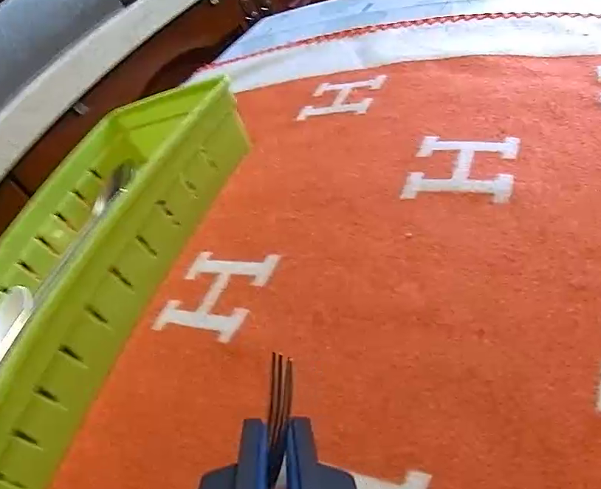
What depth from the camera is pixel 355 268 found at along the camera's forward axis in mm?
170

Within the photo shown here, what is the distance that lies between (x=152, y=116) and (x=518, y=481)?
0.950 ft

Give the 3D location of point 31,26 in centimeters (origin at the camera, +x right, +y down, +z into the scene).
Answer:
(-26.2, -23.2, 36.0)

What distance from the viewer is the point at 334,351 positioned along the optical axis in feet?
0.49

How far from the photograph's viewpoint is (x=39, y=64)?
37.5 cm

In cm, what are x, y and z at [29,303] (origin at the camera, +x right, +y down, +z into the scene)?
(-15.0, 2.8, 21.7)

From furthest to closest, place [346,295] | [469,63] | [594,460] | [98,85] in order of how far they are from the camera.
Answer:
[98,85], [469,63], [346,295], [594,460]

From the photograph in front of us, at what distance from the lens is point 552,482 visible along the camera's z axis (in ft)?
0.30

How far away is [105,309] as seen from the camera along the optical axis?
7.19 inches

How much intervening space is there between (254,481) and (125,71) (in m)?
0.44

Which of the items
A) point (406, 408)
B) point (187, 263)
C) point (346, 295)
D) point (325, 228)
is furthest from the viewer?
point (187, 263)

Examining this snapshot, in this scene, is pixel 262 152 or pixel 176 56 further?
pixel 176 56

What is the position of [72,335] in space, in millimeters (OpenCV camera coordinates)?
(-94, 36, 168)

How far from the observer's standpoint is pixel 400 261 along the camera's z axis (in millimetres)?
163

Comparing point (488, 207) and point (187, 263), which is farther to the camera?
point (187, 263)

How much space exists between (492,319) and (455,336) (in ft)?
0.04

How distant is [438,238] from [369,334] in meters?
0.05

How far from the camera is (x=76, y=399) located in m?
0.17

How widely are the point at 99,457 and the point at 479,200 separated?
0.18m

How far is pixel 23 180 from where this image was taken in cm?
34.2

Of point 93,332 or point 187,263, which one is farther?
point 187,263

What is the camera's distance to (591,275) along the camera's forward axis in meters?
0.13

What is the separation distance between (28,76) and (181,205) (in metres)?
0.29
